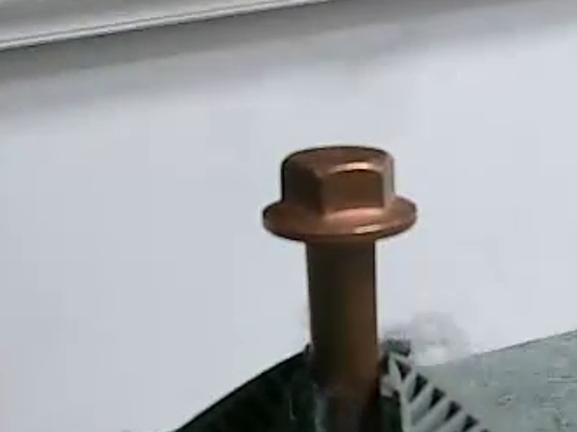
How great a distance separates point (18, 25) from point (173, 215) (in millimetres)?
127

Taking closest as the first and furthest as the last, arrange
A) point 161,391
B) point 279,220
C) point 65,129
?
point 279,220
point 65,129
point 161,391

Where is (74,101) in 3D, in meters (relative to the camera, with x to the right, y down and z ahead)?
(-0.115, -0.061, 0.440)

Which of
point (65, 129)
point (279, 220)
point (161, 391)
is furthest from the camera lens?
point (161, 391)

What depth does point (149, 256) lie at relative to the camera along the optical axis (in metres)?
0.464

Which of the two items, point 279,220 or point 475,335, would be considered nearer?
point 279,220

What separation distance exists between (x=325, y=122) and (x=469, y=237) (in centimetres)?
12.2

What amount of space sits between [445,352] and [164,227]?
0.660ft

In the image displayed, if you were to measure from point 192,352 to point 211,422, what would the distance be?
37.3cm

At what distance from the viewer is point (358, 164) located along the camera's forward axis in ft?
0.378

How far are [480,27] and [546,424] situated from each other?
0.773ft

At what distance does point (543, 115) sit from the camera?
492mm

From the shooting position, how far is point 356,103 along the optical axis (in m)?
0.468

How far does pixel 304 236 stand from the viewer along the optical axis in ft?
0.379

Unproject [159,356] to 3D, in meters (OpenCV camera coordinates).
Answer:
(-0.078, 0.085, 0.478)

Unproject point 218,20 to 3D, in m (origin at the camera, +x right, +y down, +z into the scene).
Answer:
(-0.038, -0.108, 0.445)

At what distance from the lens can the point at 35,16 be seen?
1.348ft

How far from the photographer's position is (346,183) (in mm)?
115

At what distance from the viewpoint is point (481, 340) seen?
20.32 inches

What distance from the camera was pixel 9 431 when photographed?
469mm

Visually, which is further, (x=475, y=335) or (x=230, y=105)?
(x=475, y=335)

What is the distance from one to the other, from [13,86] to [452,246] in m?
0.273
